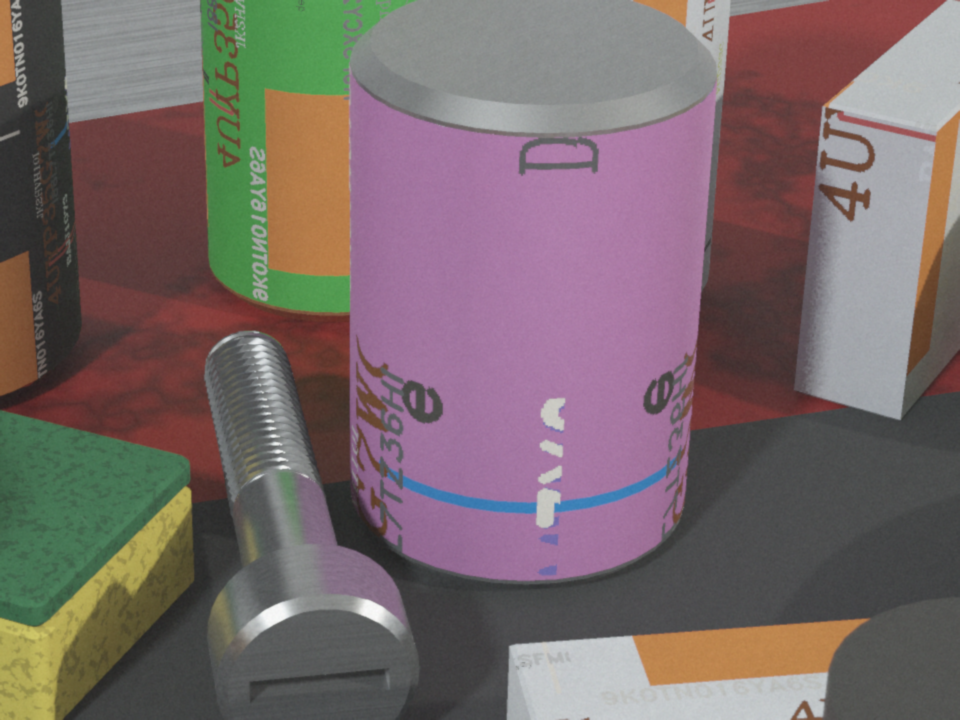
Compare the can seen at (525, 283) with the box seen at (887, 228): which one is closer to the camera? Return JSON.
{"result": "can"}
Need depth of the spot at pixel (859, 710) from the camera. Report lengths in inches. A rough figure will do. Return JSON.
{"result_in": 8}
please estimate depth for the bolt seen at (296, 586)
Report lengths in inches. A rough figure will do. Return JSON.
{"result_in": 17}
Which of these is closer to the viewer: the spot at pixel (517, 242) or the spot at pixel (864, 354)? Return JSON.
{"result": "spot at pixel (517, 242)"}
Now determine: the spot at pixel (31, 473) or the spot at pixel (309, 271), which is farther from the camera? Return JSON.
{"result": "spot at pixel (309, 271)"}
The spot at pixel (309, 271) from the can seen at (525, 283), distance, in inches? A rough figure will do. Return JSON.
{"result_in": 6}
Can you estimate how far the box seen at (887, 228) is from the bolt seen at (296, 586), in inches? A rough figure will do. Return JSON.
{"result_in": 7}
